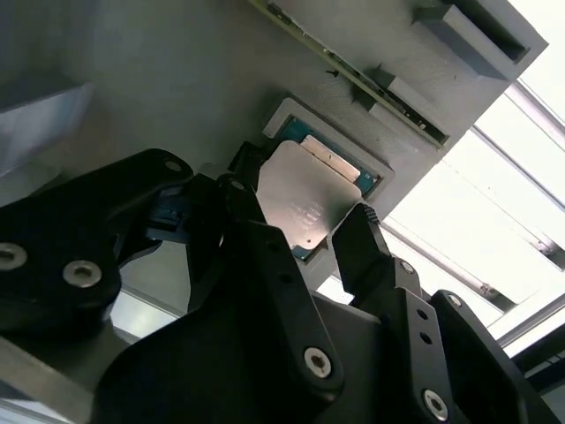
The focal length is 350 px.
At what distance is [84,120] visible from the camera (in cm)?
14.9

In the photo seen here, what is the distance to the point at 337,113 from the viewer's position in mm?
147

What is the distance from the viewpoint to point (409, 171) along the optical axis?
15.9cm

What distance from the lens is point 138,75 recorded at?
140mm

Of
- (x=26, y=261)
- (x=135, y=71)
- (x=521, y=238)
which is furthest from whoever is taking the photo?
(x=521, y=238)

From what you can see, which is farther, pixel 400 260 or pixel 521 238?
pixel 521 238

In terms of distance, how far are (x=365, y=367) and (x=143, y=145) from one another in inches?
5.03

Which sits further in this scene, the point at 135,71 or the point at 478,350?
the point at 135,71

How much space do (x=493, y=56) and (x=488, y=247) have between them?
11.1cm

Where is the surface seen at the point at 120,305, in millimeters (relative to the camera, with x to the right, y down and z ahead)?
(-96, 57, 207)

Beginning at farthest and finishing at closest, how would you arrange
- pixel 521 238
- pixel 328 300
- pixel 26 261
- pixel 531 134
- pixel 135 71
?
pixel 521 238, pixel 531 134, pixel 135 71, pixel 328 300, pixel 26 261

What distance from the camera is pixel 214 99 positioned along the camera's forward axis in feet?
0.474

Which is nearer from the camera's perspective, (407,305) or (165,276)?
(407,305)

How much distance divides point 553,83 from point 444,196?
6.4cm

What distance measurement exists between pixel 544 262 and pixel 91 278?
22.4cm

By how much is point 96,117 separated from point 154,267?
3.13 inches

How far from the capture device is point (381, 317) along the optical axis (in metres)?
0.098

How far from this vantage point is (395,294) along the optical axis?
0.102 m

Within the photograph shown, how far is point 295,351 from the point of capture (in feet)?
0.207

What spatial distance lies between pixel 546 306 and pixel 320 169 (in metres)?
0.173

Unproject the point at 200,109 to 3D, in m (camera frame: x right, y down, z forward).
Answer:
(-0.034, -0.042, 0.146)

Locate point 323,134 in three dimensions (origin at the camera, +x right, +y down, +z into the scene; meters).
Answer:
(0.017, -0.030, 0.140)

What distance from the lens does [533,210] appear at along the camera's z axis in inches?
7.04
